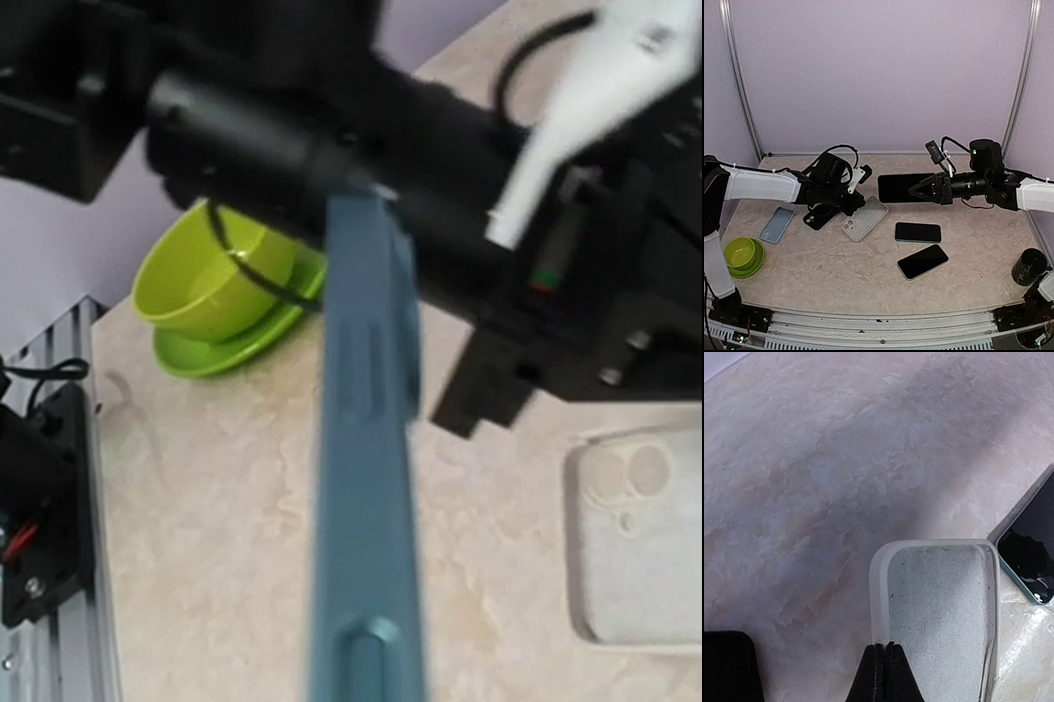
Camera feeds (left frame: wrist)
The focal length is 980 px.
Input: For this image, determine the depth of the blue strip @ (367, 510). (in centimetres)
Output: I'd estimate 8.4 cm.
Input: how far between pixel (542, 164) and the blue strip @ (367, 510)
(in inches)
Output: Roughly 6.3 in.
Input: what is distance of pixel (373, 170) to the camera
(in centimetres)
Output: I'd estimate 25.2 cm.
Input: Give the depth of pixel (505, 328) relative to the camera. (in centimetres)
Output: Pixel (505, 328) sits about 22.9 cm away.
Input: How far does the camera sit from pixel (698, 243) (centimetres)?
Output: It's about 24.9 cm away.
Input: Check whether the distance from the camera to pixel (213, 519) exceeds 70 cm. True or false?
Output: False.
